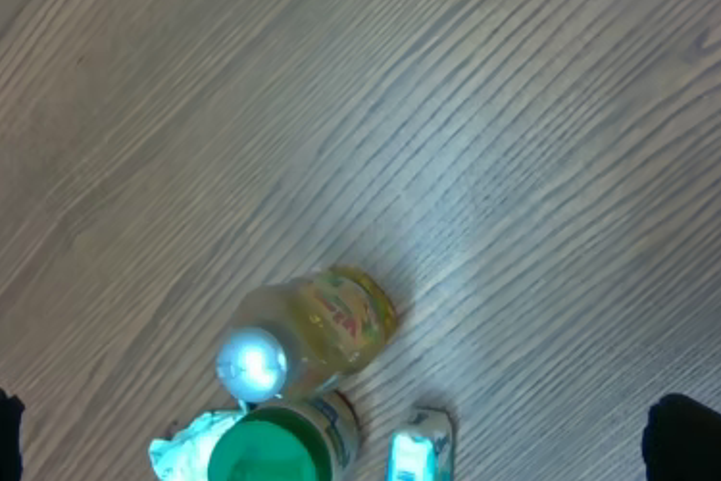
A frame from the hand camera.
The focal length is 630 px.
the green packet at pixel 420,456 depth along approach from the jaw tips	182 mm.
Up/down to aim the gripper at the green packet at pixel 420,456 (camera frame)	Down.
